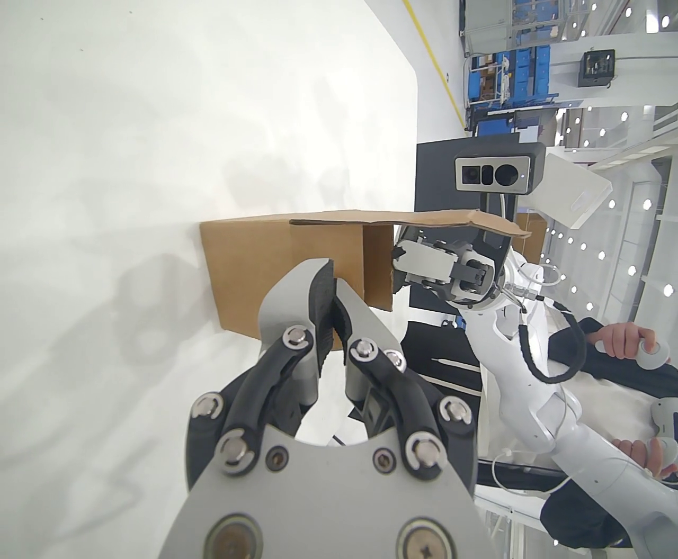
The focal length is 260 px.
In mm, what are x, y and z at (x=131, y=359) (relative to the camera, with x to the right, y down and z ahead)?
(-119, 46, 146)

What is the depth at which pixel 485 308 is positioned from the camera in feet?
1.00

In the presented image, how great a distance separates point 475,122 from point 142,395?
7590 millimetres

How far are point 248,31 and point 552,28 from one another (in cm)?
697.7

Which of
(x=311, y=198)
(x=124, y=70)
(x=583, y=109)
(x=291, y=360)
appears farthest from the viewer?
(x=583, y=109)

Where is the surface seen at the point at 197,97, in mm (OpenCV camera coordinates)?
(-86, -120, 157)

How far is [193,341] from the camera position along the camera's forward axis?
0.18m

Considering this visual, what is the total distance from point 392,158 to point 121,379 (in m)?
0.47

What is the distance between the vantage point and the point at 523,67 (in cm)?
491.9

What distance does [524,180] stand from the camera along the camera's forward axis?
0.21 meters

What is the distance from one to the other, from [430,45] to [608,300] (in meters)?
6.13

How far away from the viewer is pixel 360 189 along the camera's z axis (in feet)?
1.18

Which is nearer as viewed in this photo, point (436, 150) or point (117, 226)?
point (117, 226)

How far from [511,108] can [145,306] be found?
782.7 cm

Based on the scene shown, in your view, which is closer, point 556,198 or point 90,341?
point 90,341

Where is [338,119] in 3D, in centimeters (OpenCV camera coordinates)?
(0.9, -19.1, 29.1)

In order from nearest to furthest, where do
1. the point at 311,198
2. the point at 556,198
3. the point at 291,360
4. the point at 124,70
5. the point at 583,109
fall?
the point at 291,360, the point at 124,70, the point at 311,198, the point at 556,198, the point at 583,109

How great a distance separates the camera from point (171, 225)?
0.16m

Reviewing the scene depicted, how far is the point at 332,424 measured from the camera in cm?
37.5

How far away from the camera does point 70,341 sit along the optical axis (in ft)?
0.39

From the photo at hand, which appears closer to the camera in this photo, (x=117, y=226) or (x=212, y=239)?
(x=117, y=226)

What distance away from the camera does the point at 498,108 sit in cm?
545.9

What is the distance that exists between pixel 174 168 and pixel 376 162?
0.32 m
